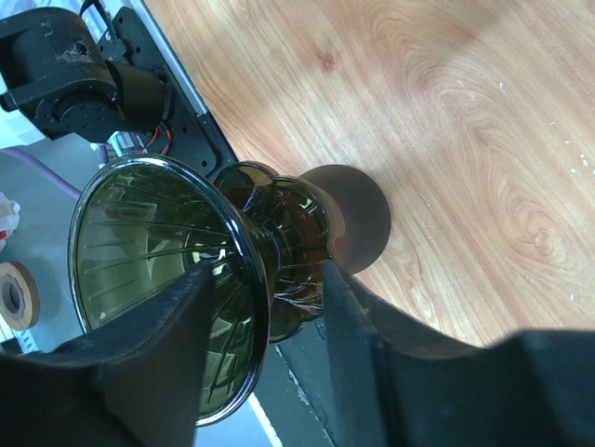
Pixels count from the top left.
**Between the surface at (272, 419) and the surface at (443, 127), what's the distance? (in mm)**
approximately 306 mm

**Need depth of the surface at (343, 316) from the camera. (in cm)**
approximately 10.4 cm

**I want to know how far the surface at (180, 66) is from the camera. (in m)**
approximately 0.386 m

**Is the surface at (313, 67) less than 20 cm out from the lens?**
nope

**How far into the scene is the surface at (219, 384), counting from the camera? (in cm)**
approximately 14.2 cm

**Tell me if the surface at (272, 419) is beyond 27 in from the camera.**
nope

